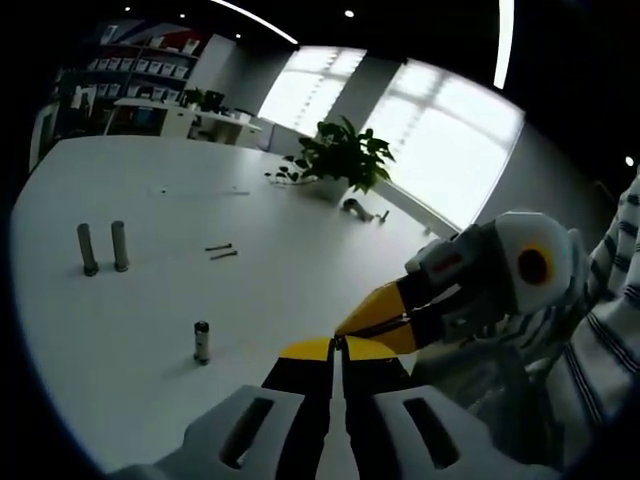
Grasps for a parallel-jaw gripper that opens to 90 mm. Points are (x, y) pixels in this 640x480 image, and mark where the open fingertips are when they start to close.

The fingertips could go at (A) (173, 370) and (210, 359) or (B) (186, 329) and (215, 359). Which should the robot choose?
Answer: B

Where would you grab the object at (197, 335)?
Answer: [[184, 347], [218, 338]]

